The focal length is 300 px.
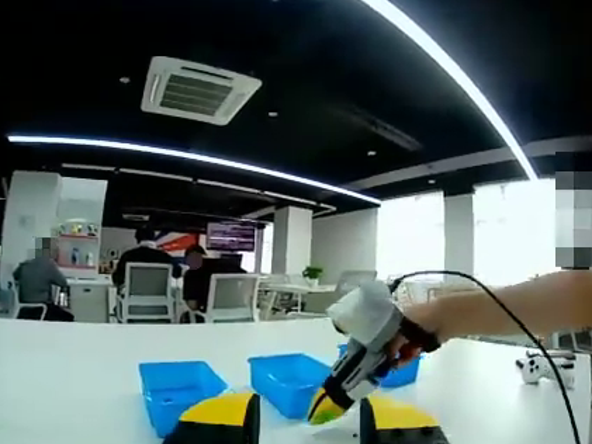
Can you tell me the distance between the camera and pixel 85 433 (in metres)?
0.230

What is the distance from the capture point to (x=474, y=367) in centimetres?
58.7

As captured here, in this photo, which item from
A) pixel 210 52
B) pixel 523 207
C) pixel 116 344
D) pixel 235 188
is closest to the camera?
pixel 116 344

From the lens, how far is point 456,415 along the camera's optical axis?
0.350 m

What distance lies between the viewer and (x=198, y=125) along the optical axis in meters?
3.332

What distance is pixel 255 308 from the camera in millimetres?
2601

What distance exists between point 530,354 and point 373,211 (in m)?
4.907

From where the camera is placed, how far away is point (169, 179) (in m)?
5.001

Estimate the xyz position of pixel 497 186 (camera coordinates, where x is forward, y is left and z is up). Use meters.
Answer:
(4.136, -3.338, 0.722)

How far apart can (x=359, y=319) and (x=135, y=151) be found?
4.640 metres

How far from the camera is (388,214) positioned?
5341 millimetres

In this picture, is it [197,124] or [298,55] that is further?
[197,124]

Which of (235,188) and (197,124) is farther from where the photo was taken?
(235,188)

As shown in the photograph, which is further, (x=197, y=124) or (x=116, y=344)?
(x=197, y=124)

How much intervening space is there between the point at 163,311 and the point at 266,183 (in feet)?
10.502

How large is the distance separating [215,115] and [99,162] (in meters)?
2.813

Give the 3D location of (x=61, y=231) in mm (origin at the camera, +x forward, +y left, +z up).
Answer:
(2968, 3040, 13)

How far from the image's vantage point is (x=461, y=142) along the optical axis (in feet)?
11.456

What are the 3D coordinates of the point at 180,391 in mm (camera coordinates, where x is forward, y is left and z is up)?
(427, 205, -288)

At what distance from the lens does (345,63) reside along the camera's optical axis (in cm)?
233.3

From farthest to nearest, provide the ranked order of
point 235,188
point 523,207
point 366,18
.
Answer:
point 235,188 > point 523,207 > point 366,18

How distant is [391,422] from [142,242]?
288.4cm

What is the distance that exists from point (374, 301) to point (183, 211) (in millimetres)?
5408
